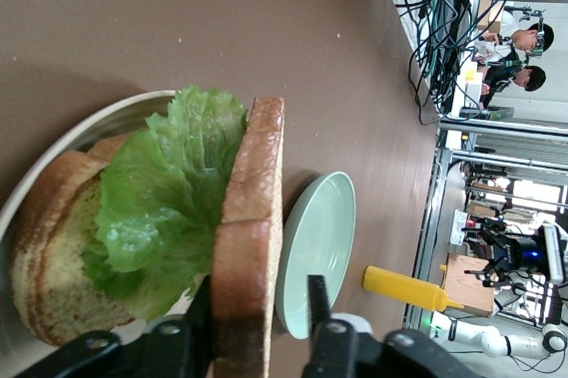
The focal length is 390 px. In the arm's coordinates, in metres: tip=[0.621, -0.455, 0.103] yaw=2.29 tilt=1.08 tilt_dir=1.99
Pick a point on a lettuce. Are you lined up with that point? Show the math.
Lettuce: at (167, 196)
Spot straight below the gripper: (96, 232)
Error right in the image ≈ -0.009 m, after correcting for the viewing angle (in raw pixels, the point is right of the landing spot)
Error up in the image ≈ 0.043 m
Image right, in the arm's axes = (cos(yaw), sin(yaw)) = (cos(2.29), sin(2.29)) = (-0.659, 0.752)
Image up, in the arm's axes = (-sin(yaw), cos(yaw)) = (-0.752, -0.659)
Move = error right × image right + error up × image up = -0.009 × (-0.659, 0.752) + 0.043 × (-0.752, -0.659) = (-0.026, -0.035) m
Target = tip + move = (0.621, -0.455) + (-0.026, -0.035) = (0.595, -0.490) m
Distance to move = √((-0.026)² + (-0.035)²) = 0.044 m
Lined up (within 0.02 m)? 0.044 ≥ 0.02, so no
